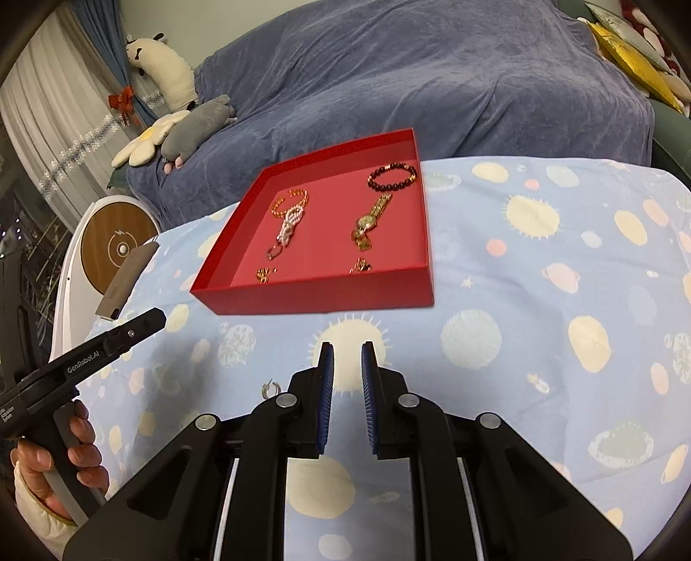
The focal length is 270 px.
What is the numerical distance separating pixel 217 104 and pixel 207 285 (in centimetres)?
123.1

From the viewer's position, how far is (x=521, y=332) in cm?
16.3

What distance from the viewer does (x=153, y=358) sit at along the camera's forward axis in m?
0.279

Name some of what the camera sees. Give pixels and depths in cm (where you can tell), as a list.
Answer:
- gold watch (371, 215): 28.5 cm
- dark bead bracelet (393, 177)
- small silver ring (270, 387)
- red tray (319, 300): 21.7 cm

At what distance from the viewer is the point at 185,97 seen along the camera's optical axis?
3.894ft

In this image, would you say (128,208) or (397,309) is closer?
(397,309)

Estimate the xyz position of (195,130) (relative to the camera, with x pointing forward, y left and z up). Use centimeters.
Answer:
(93.4, 68.5, 68.5)

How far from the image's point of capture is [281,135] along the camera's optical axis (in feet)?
2.449

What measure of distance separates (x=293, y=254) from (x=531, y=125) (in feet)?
2.414

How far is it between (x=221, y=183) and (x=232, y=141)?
0.547ft

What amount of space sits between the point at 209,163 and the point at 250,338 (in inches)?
35.62

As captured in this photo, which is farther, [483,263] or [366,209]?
[366,209]

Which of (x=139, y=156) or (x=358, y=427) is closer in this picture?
(x=358, y=427)

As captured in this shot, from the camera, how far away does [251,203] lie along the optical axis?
35.7cm

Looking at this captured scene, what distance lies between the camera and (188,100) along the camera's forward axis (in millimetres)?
1210

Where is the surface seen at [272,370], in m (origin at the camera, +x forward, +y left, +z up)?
(0.217, 0.064, -0.079)

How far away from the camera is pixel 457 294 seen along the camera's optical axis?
204mm

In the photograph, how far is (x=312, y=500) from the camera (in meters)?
0.138
